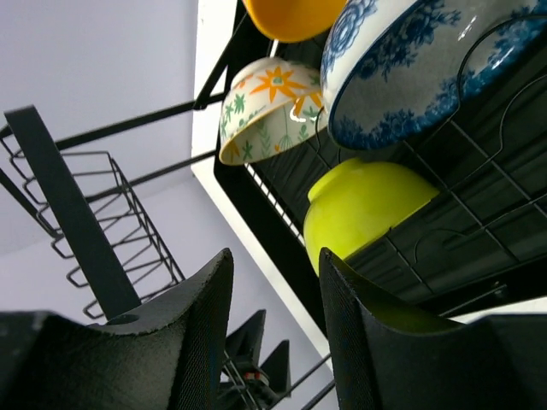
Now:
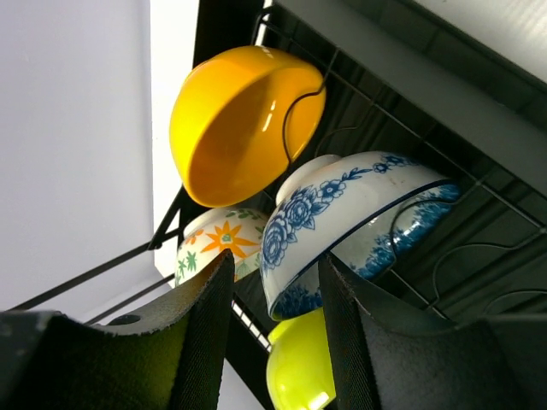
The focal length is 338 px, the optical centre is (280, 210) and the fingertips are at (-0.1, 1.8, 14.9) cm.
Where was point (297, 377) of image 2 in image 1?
[338, 234]
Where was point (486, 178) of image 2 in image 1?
out of view
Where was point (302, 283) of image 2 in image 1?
[356, 118]
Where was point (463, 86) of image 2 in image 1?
out of view
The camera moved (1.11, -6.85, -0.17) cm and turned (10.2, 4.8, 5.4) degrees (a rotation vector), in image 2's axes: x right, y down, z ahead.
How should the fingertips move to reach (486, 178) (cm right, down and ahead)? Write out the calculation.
Match in image 1: out of view, so can't triangulate
Depth: about 18.6 cm
Right of the camera: about 11.5 cm
Down from the camera: about -1.8 cm
Offset = (right, down, depth) - fingertips = (11.5, -1.8, 18.6) - (-0.1, 1.8, 14.9) = (11.6, -3.6, 3.7) cm
Between the fingers? no
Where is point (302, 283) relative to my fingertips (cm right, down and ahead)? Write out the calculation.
Match in image 1: (356, 118)
Lens distortion: small
Corrected for the turn = (356, 118) rotated by (-10.2, -4.8, -5.4) degrees = (319, 176)
Disparity in y = 176 - 283 = -107 px
Pixels from centre = 176 - 210 = -34 px
Depth = (focal length * move down - pixels from centre * move ahead) / disparity = (338 * (-6.85) - (-34) * (-0.17)) / (-107) = (-2315.3 - 5.78) / (-107) = -2321.08 / (-107) = 21.7 cm
Right of the camera = (x - centre x) * depth / focal length = (302 - 280) * 21.7 / 338 = 1.4 cm
Down from the camera = (y - centre y) * depth / focal length = (283 - 210) * 21.7 / 338 = 4.7 cm
Offset = (right, down, depth) - fingertips = (1.4, 4.7, 21.7) - (-0.1, 1.8, 14.9) = (1.5, 2.9, 6.8) cm
Between the fingers? no
